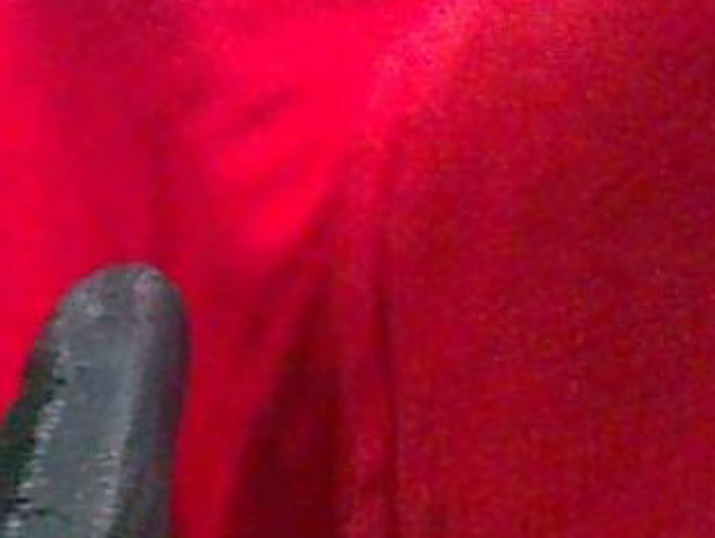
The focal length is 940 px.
**Question:** Tell me how far it is between point <157, 194> and point <267, 210>. Answer in centimeters.
**Answer:** 1.5

**Question:** How far is point <155, 465> from point <162, 111>? Answer in centimeters.
**Answer:** 5.9

**Question:** Estimate the camera's range to point <155, 465>. Answer in centimeters.
**Answer:** 6.4

**Question:** Is point <277, 72> less than 16 cm from the camera?
**Answer:** yes

**Question:** Camera-to-point <267, 210> range? Answer in centimeters.
**Answer:** 10.9

**Question:** How far from point <187, 196> is point <208, 127>? Answer in centimeters.
**Answer:** 0.9

